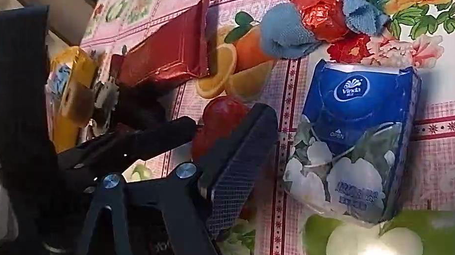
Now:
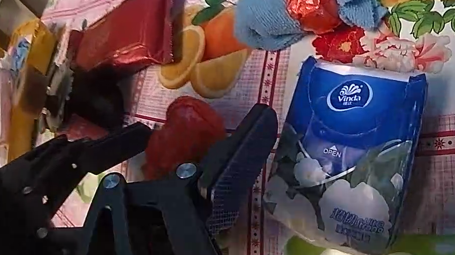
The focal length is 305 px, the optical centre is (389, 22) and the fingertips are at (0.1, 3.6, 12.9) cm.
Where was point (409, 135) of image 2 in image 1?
[399, 117]
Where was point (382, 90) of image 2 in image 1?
[377, 82]
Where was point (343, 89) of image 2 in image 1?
[347, 83]
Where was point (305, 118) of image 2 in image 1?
[316, 109]
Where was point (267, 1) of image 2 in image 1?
[286, 17]
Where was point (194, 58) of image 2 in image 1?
[227, 71]
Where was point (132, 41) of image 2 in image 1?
[171, 59]
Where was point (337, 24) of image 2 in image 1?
[345, 32]
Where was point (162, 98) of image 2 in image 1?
[201, 106]
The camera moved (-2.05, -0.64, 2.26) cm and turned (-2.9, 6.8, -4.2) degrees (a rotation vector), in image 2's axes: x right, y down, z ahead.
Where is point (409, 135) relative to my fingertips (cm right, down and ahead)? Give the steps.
In image 1: (399, 117)
Lens distortion: small
Corrected for the turn = (399, 117) rotated by (2.9, -6.8, 4.2) degrees = (357, 100)
Parallax in x = 357 - 409 = -52 px
Pixels from centre = 357 - 389 = -32 px
Depth = (focal length * move right - pixels from centre * move ahead) / parallax = (305 * (-2.05) - (-32) * 2.26) / (-52) = (-625.25 - (-72.32)) / (-52) = -552.93 / (-52) = 10.6 cm
Right of the camera ~ 0.7 cm
Down from the camera ~ 4.1 cm
Offset = (right, down, depth) - fingertips = (0.7, 4.1, 10.6) - (0.1, 3.6, 12.9) = (0.6, 0.5, -2.3) cm
Between the fingers? yes
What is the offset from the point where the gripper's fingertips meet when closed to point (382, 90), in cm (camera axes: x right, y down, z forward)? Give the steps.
In image 1: (377, 82)
Lens distortion: small
Corrected for the turn = (377, 82) rotated by (2.9, -6.8, 4.2) degrees = (337, 64)
Parallax in x = 337 - 382 = -45 px
Pixels from centre = 337 - 389 = -52 px
Depth = (focal length * move right - pixels from centre * move ahead) / parallax = (305 * (-2.05) - (-52) * 2.26) / (-45) = (-625.25 - (-117.52)) / (-45) = -507.73 / (-45) = 11.3 cm
Right of the camera = (x - centre x) * depth / focal length = (382 - 389) * 11.3 / 305 = -0.3 cm
Down from the camera = (y - centre y) * depth / focal length = (90 - 22) * 11.3 / 305 = 2.5 cm
Offset = (right, down, depth) - fingertips = (-0.3, 2.5, 11.3) - (0.1, 3.6, 12.9) = (-0.4, -1.1, -1.6) cm
Between the fingers? maybe
